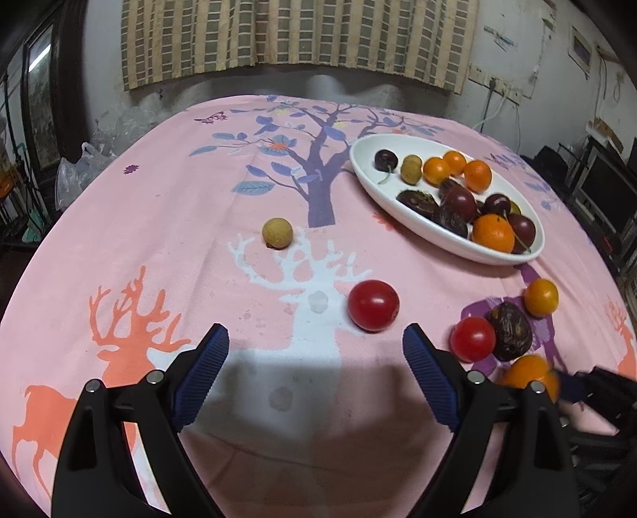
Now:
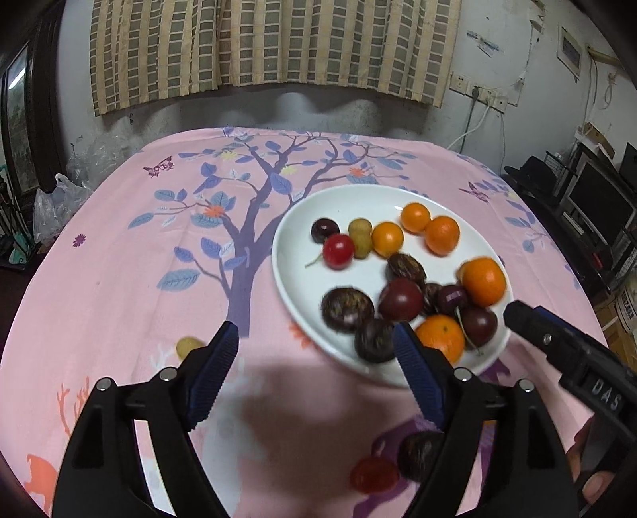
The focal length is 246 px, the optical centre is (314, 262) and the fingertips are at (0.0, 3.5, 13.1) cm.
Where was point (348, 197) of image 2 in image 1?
[400, 141]
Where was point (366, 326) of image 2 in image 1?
[440, 210]
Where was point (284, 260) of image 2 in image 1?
[360, 171]
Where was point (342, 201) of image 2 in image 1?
[396, 143]
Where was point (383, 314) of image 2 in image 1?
[450, 207]
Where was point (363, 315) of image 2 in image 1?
[433, 207]
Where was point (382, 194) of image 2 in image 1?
[425, 143]
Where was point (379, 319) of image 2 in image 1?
[448, 209]
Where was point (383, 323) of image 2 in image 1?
[452, 211]
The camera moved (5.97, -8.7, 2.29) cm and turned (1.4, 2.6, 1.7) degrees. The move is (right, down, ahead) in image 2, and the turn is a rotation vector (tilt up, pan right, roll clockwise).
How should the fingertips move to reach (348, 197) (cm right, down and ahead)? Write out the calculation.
Match in image 1: (400, 141)
Lens distortion: too large to triangulate
Depth by eye ≈ 29.9 cm
Right of the camera ≈ 4.3 cm
Down from the camera ≈ -8.2 cm
Offset = (right, down, depth) - fingertips = (4.3, -8.2, 29.9) - (0.0, 3.5, 13.1) = (4.3, -11.7, 16.8) cm
Between the fingers? no
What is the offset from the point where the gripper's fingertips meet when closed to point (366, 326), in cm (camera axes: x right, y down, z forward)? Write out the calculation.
Match in image 1: (440, 210)
Lens distortion: too large to triangulate
Depth by eye ≈ 16.6 cm
Right of the camera ≈ 3.7 cm
Down from the camera ≈ 4.5 cm
Offset = (right, down, depth) - fingertips = (3.7, 4.5, 16.6) - (0.0, 3.5, 13.1) = (3.7, 1.0, 3.5) cm
Between the fingers? no
